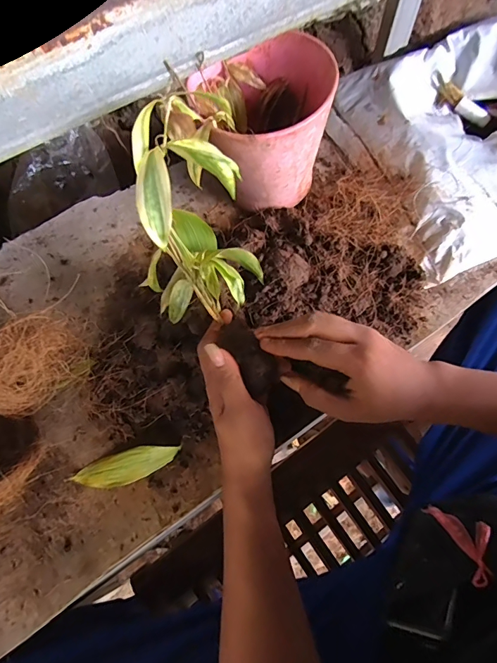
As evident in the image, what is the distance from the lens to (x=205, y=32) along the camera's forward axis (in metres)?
0.346

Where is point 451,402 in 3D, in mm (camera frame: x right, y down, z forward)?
(176, 62, 340)

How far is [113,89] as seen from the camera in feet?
1.107

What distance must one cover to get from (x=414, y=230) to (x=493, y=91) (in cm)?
28.0

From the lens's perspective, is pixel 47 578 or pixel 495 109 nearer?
pixel 47 578

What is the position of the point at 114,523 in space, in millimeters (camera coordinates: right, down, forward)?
(-130, 186, 380)

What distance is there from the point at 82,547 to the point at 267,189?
0.421 metres

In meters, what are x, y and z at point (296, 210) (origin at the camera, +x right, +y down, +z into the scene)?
(0.059, -0.149, 0.482)

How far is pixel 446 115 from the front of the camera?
1.815 feet

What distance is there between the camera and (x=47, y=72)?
300 mm

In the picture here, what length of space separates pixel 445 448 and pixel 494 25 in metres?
0.627

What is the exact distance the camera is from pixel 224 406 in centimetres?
33.8

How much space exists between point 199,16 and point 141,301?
0.911 ft

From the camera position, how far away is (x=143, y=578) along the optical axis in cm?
50.9

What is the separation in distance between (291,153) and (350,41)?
0.848 m

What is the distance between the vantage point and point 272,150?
0.387m

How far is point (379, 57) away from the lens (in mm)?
984

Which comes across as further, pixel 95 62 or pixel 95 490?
pixel 95 490

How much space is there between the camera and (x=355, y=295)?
460 millimetres

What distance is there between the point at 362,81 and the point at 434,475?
562mm

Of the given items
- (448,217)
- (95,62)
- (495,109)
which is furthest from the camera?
(495,109)

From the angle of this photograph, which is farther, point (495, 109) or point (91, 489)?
point (495, 109)

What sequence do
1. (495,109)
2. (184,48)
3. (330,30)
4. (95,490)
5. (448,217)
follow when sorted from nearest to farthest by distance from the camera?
(184,48) → (95,490) → (448,217) → (495,109) → (330,30)
